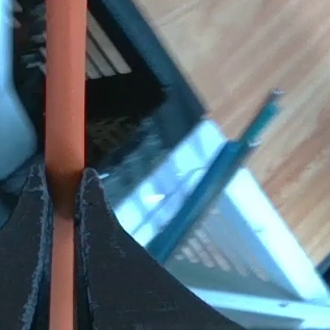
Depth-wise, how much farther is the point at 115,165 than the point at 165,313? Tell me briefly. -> Something like 15.8cm.
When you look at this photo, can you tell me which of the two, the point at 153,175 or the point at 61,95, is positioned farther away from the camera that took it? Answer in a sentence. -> The point at 153,175 is the farther one.
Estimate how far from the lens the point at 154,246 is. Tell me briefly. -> Somewhere near 24.8cm.
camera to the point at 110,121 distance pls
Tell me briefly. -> About 26.2cm from the camera.
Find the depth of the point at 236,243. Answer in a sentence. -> It's about 28.6cm away.
